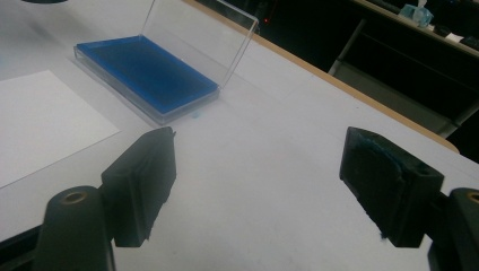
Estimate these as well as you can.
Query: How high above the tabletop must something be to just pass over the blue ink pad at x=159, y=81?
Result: roughly 1.5 centimeters
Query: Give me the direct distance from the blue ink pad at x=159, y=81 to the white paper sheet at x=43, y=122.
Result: roughly 10.5 centimeters
